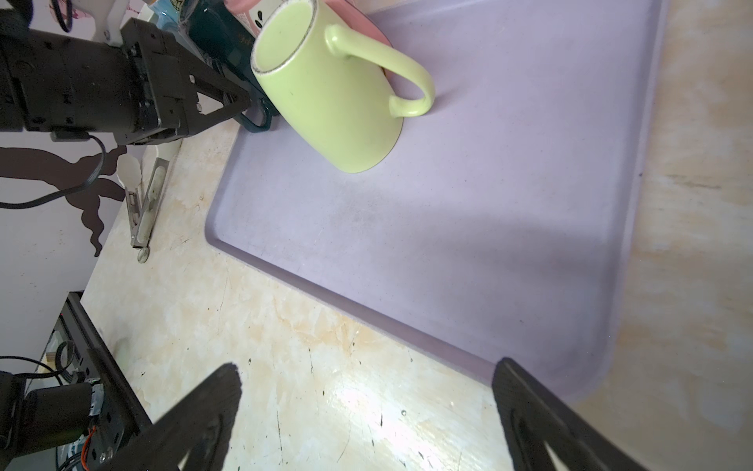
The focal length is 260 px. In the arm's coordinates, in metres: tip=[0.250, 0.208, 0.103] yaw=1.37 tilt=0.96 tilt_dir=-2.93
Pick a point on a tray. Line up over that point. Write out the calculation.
Tray: pixel (448, 244)
Where the gripper would land: (435, 363)
Error right in the image ≈ 0.014 m
Error up in the image ≈ 0.070 m
Image right, in the arm's axes = (cos(yaw), sin(yaw)) = (cos(1.37), sin(1.37)) = (0.199, 0.980)
Image up, in the arm's axes = (-sin(yaw), cos(yaw)) = (-0.980, 0.199)
Move = error right × image right + error up × image up = 0.014 × (0.199, 0.980) + 0.070 × (-0.980, 0.199) = (-0.066, 0.028) m
Goal = tip + move = (0.250, 0.208) + (-0.066, 0.028) = (0.184, 0.236) m
Distance to move = √((-0.066)² + 0.028²) = 0.072 m
Lined up already (within 0.02 m)? 0.072 ≥ 0.02, so no
